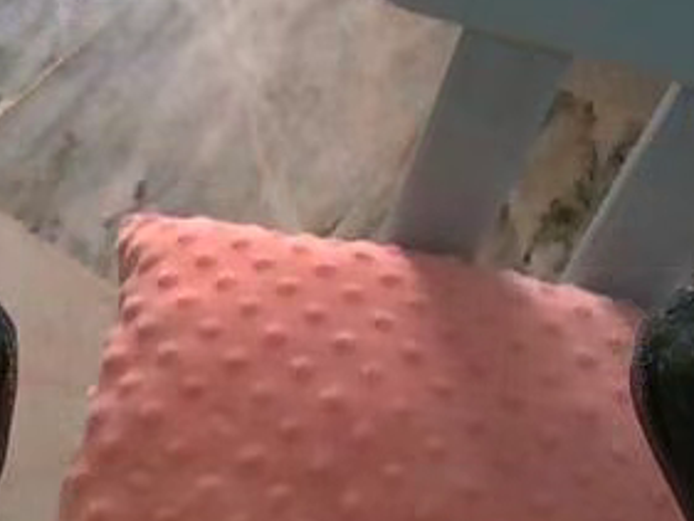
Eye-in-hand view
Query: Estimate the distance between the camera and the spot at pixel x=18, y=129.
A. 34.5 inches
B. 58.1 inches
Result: A
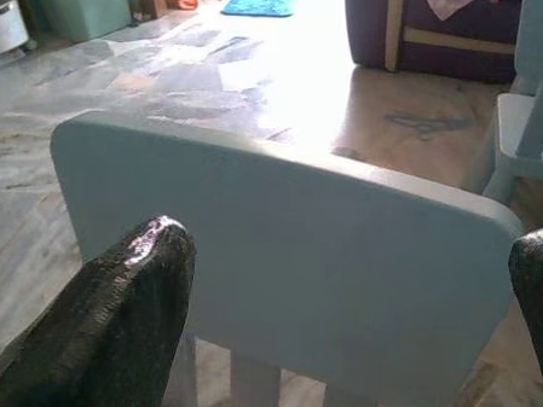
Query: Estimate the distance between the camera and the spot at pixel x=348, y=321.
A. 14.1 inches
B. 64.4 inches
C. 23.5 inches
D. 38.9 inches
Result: A
